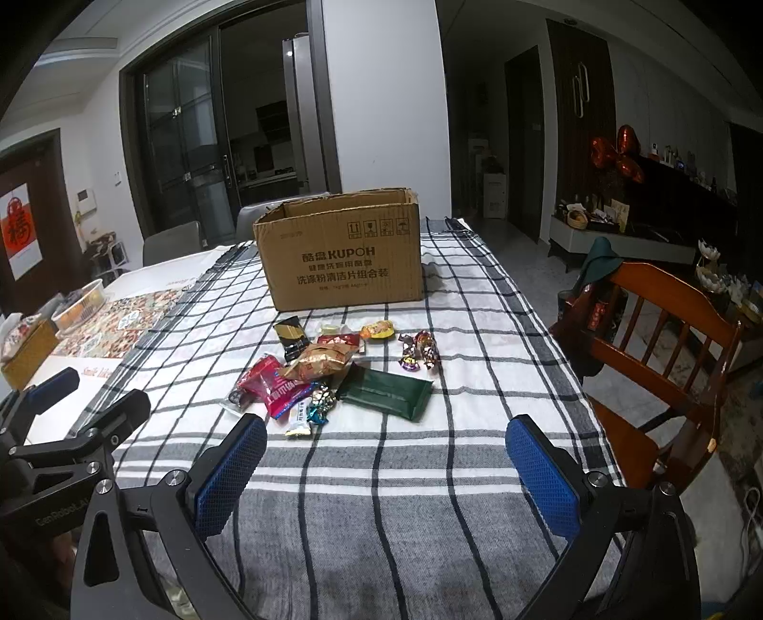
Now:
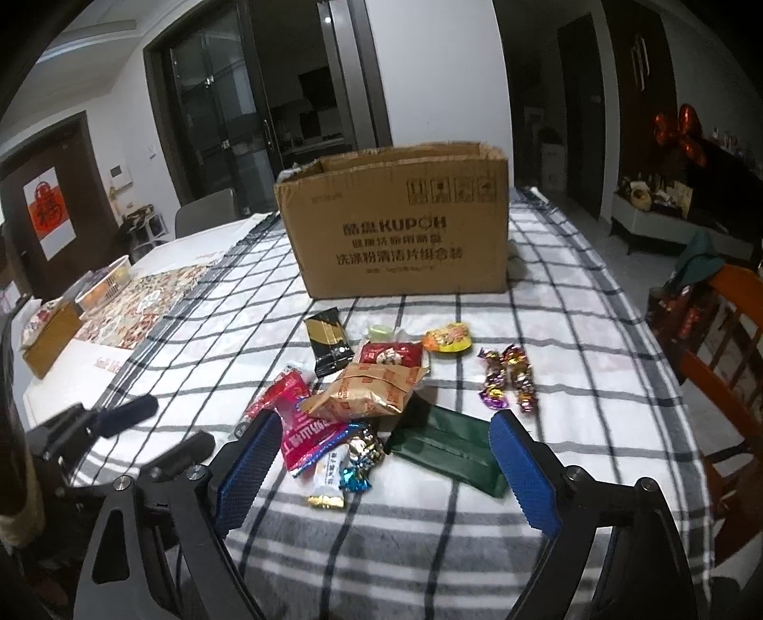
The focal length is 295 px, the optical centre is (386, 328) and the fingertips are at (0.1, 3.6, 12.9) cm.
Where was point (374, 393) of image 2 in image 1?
[327, 355]
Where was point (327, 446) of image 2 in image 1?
[297, 398]
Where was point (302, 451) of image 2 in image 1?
[280, 403]
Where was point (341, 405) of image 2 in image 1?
[306, 367]
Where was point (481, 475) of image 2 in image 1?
[401, 407]
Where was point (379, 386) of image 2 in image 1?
[330, 352]
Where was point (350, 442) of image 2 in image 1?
[312, 394]
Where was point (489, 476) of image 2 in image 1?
[406, 407]
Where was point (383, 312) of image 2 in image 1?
[332, 318]
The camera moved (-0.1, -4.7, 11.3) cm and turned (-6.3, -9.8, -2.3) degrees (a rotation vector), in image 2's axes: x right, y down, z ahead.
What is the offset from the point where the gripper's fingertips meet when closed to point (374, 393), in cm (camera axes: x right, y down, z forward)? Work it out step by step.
In image 1: (327, 355)
Lens distortion: small
With the camera's turn undone = (327, 355) rotated by (6.3, 9.8, 2.3) degrees = (378, 321)
Shift in y = 321 − 393 = -72 px
Pixels from centre = 321 − 328 = -7 px
Depth = (focal length × move down − pixels from centre × move ahead) / shift = (295 × (-4.7) − (-7) × 11.3) / (-72) = (-1386.5 − (-79.1)) / (-72) = -1307.4 / (-72) = 18.2 cm
Right of the camera = (x − centre x) × depth / focal length = (374 − 386) × 18.2 / 295 = -0.7 cm
Down from the camera = (y − centre y) × depth / focal length = (393 − 328) × 18.2 / 295 = 4.0 cm
From the fingertips = (right, down, depth) − fingertips = (-0.7, 4.0, 18.2) − (0.1, 3.6, 12.9) = (-0.8, 0.4, 5.3) cm
Between the fingers? no
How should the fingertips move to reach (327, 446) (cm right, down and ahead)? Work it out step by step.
In image 1: (297, 398)
Lens distortion: small
With the camera's turn undone = (297, 398) rotated by (6.3, 9.8, 2.3) degrees = (349, 360)
Shift in y = 360 − 446 = -86 px
Pixels from centre = 360 − 328 = 32 px
Depth = (focal length × move down − pixels from centre × move ahead) / shift = (295 × (-4.7) − 32 × 11.3) / (-86) = (-1386.5 − 361.6) / (-86) = -1748.1 / (-86) = 20.3 cm
Right of the camera ≈ -4.4 cm
Down from the camera ≈ 8.7 cm
From the fingertips = (right, down, depth) − fingertips = (-4.4, 8.7, 20.3) − (0.1, 3.6, 12.9) = (-4.5, 5.1, 7.4) cm
Between the fingers? no
